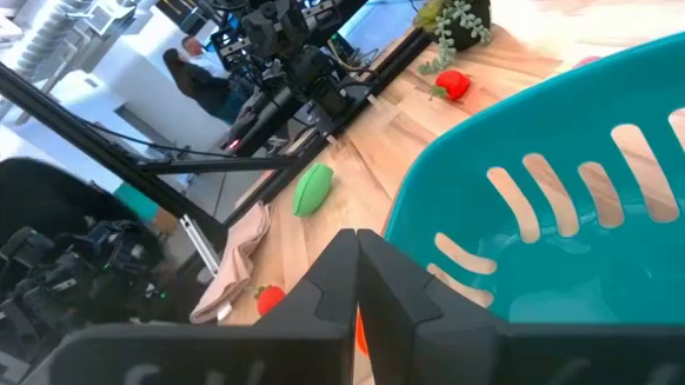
Is the fingertip distance to the basket located at x=598, y=273 shorter than 310 millimeters?
Answer: yes
